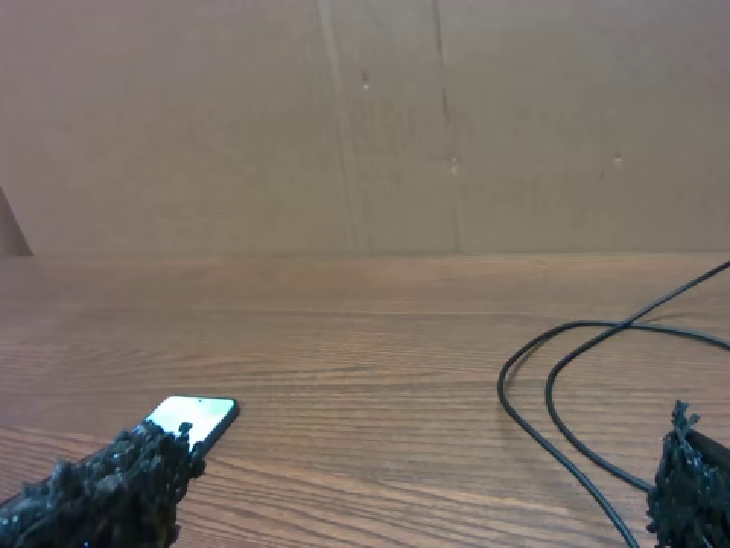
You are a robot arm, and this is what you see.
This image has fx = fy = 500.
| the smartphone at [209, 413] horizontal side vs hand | left |
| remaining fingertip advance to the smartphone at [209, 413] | 25.0 cm |
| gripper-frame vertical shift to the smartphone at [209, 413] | down: 20.5 cm |
